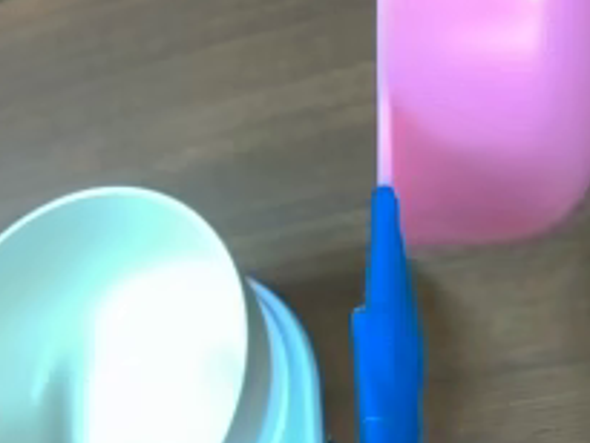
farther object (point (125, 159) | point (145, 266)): point (125, 159)
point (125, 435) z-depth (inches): 18.5
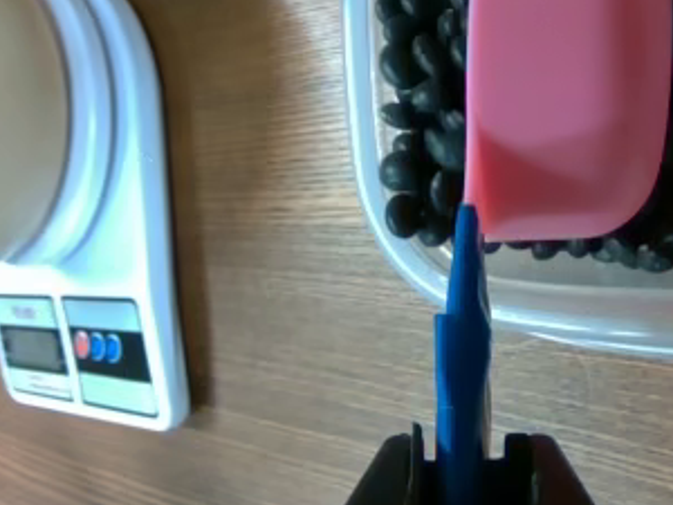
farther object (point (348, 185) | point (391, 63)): point (348, 185)
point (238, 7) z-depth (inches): 12.2
